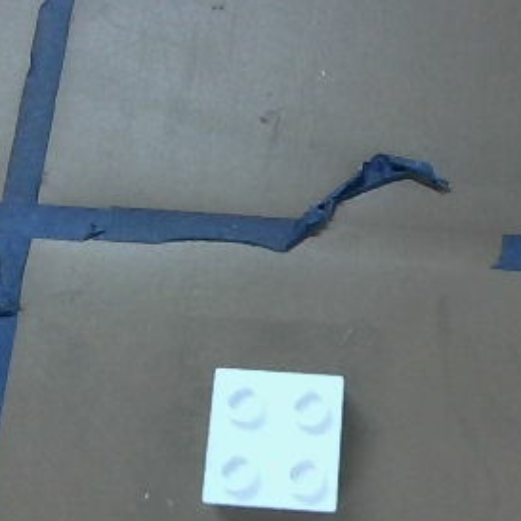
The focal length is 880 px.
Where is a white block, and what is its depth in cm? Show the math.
Position in the image: (273, 420)
Endpoints: (269, 506), (278, 373)
Size in the image = sqrt((278 - 269)^2 + (506 - 373)^2) = 133 px
Physical size: about 3.1 cm
Depth = focal length * physical size / size in the image = 880 * 3.1 / 133 = 20.5 cm
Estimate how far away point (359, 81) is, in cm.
26.0
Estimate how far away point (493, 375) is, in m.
0.235
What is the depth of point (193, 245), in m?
0.247
